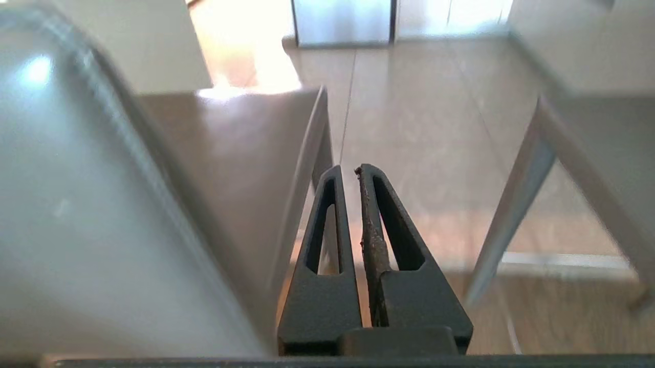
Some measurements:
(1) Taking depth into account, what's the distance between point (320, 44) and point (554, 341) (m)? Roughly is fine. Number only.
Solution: 2.0
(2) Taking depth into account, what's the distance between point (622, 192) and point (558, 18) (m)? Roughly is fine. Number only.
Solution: 1.6
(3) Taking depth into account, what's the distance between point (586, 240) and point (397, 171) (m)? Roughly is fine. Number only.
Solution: 0.6
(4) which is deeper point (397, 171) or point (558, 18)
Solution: point (558, 18)
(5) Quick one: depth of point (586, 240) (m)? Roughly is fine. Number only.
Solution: 0.9
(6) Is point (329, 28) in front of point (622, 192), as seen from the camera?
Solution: no
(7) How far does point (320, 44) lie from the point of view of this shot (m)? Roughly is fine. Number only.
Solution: 2.2
